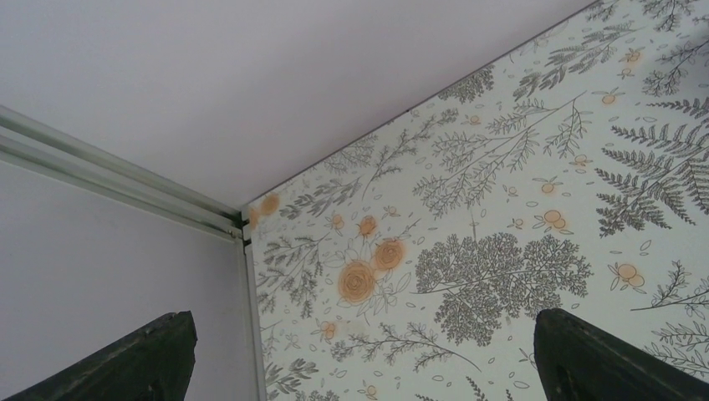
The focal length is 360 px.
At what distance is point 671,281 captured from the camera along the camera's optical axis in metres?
0.230

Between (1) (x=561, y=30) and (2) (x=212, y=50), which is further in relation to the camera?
(1) (x=561, y=30)

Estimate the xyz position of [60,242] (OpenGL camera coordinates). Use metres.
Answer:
(-0.249, -0.036, -0.301)

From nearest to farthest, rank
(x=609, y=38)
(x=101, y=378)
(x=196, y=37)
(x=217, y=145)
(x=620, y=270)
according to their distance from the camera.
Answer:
(x=101, y=378)
(x=620, y=270)
(x=196, y=37)
(x=609, y=38)
(x=217, y=145)

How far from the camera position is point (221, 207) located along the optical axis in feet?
1.554

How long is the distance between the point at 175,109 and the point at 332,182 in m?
0.172

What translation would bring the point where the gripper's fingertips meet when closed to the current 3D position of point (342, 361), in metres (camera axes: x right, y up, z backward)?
(-0.014, -0.110, -0.227)

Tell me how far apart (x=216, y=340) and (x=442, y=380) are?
240 millimetres

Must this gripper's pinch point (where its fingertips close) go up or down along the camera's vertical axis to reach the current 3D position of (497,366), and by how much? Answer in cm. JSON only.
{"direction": "down", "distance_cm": 8.7}

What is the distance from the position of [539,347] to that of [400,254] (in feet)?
0.791

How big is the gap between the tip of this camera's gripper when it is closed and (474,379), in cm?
21.4

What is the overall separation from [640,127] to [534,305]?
157 mm

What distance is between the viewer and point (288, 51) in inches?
12.49

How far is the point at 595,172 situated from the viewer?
276 mm

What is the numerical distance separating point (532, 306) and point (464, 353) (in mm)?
62

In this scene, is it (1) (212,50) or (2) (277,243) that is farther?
(2) (277,243)

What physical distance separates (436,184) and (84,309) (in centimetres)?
32.0

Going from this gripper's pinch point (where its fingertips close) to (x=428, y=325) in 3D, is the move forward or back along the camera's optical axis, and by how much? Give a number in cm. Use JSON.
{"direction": "forward", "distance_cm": 20.1}

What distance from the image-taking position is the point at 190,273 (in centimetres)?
40.1

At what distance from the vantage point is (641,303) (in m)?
0.234

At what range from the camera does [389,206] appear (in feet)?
1.170

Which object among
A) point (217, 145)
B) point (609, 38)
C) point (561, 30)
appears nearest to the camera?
point (609, 38)

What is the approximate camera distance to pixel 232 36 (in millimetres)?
293

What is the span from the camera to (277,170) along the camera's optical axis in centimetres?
44.7

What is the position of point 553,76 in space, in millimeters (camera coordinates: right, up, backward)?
(176, 110, -321)

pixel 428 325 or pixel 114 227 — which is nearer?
pixel 428 325

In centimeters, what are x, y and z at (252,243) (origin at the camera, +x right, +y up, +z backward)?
(-12.3, -5.3, -43.2)
